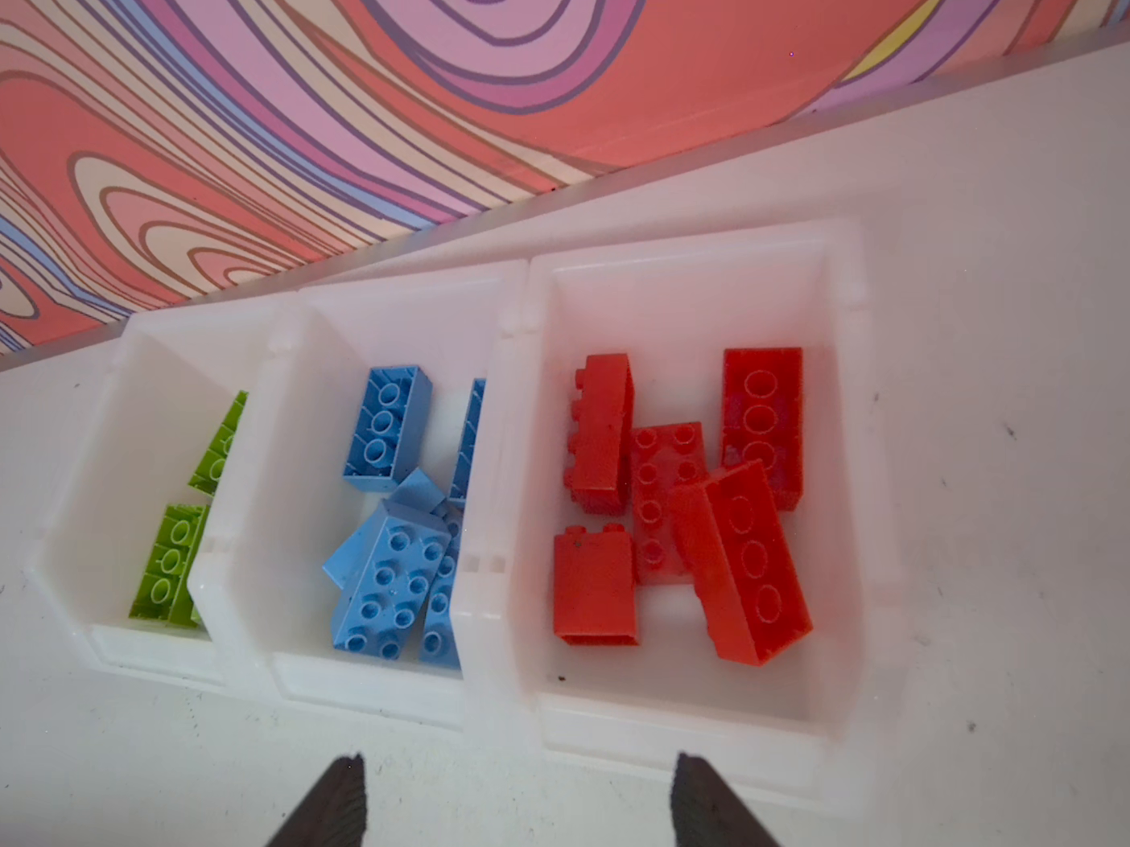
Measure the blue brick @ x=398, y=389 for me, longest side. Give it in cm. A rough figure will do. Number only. 7
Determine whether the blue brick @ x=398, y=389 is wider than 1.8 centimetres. Yes.
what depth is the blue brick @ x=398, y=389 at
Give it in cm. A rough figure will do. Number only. 30
